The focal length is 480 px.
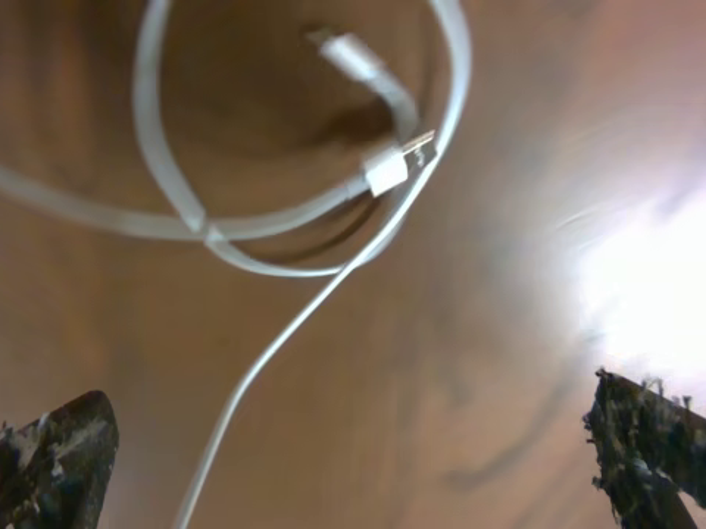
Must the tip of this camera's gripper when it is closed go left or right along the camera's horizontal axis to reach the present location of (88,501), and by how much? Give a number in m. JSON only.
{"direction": "left", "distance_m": 0.046}

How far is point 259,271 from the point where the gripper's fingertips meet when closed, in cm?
12.5

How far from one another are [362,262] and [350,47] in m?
0.08

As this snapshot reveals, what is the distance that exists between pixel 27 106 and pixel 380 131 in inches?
5.76

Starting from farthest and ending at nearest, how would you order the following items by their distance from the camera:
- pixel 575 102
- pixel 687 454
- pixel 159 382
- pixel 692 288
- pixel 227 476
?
1. pixel 227 476
2. pixel 159 382
3. pixel 692 288
4. pixel 575 102
5. pixel 687 454

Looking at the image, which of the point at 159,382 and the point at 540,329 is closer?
the point at 540,329

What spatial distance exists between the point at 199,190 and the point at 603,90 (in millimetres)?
158

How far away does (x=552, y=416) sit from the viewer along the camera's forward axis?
0.22 m

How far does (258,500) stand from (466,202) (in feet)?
0.65

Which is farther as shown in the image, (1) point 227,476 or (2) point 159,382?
(1) point 227,476

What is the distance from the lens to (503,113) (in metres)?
0.17

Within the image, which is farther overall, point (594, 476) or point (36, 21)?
point (36, 21)

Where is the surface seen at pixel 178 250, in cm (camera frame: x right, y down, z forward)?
(-7.8, -0.6, 21.0)

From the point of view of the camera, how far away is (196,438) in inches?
9.89

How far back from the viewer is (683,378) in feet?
0.68

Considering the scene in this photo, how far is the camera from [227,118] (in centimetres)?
18.5

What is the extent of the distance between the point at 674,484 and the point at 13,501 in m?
0.10

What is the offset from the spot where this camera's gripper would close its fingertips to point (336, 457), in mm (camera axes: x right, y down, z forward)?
(-6, 65, 151)

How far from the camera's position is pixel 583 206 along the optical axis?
184mm

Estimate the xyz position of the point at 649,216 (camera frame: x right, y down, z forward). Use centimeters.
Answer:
(11.2, -1.8, 18.3)

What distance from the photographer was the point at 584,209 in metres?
0.18

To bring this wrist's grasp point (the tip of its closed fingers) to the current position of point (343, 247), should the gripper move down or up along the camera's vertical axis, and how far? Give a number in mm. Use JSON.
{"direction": "up", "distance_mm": 41}

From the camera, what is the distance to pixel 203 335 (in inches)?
8.89

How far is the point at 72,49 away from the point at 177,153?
0.06 m

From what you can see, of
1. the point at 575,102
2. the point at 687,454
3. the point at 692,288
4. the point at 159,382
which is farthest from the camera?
the point at 159,382

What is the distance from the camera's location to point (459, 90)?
173mm

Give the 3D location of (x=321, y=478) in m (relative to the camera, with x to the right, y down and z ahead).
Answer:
(-0.017, 0.113, 0.252)
